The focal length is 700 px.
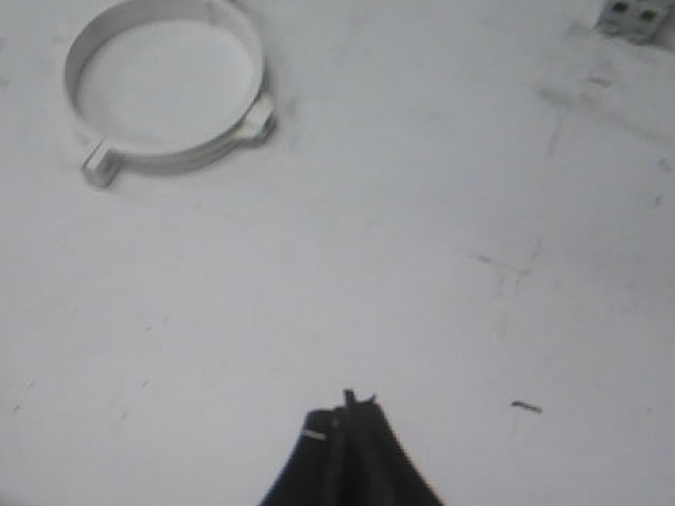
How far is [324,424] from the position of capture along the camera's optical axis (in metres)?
0.12

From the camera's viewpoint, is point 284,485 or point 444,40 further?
point 444,40

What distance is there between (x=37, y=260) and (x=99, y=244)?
0.03 metres

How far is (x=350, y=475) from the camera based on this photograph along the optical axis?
0.09 m

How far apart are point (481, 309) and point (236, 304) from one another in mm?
133

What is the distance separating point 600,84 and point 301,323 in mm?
248

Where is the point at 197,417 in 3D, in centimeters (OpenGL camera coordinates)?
(-7.0, -8.2, -34.7)

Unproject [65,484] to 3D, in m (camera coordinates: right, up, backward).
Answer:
(-0.129, -0.110, -0.330)

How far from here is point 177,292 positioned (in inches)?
14.82

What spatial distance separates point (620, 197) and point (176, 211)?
0.26m

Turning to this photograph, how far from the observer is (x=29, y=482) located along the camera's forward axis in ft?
1.08

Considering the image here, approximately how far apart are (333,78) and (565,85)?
0.15 metres

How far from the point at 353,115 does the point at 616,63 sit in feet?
0.57

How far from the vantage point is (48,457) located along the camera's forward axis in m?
0.34

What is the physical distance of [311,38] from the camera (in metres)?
0.46

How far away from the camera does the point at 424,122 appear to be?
43.2 centimetres

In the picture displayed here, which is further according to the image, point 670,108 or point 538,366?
point 670,108

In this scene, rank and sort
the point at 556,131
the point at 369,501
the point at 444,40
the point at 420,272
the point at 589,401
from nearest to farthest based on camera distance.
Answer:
the point at 369,501
the point at 589,401
the point at 420,272
the point at 556,131
the point at 444,40

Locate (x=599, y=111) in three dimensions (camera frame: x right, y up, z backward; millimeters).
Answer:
(163, 88, -441)

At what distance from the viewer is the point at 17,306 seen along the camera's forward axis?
0.37 meters

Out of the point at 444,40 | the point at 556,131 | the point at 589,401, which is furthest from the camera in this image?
the point at 444,40

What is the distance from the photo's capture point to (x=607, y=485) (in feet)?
1.12

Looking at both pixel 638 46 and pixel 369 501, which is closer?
pixel 369 501
